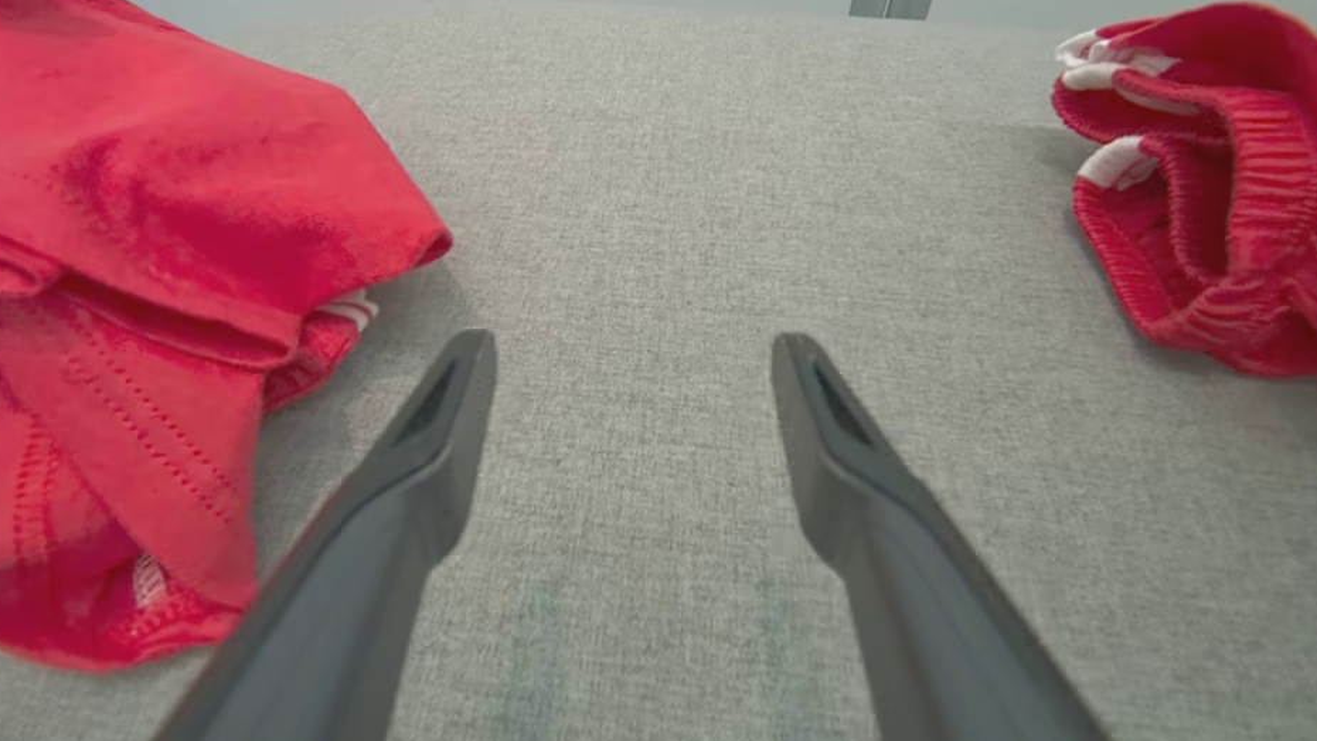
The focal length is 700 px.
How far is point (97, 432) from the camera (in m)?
0.125
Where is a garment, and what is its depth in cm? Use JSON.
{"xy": [1293, 197], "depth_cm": 15.0}
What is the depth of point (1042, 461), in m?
0.163
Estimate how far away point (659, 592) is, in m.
0.146
